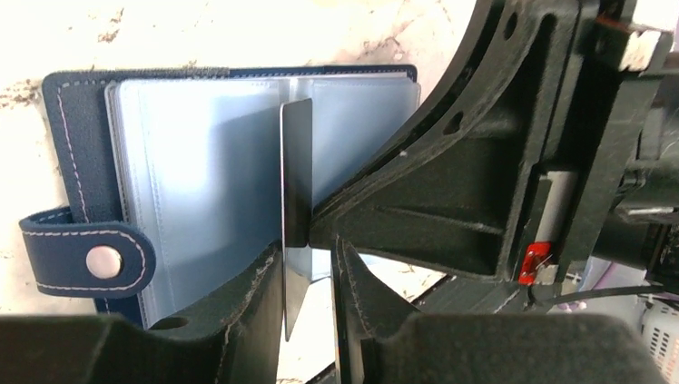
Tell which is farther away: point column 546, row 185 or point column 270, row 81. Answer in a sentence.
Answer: Point column 270, row 81, it's more distant.
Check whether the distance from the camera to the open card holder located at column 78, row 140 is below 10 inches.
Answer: yes
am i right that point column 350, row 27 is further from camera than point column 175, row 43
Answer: yes
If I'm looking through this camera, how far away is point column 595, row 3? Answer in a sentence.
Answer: Its depth is about 4.1 inches.
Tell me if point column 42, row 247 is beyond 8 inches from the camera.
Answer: no
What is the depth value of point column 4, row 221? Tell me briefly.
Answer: Roughly 4.5 inches.
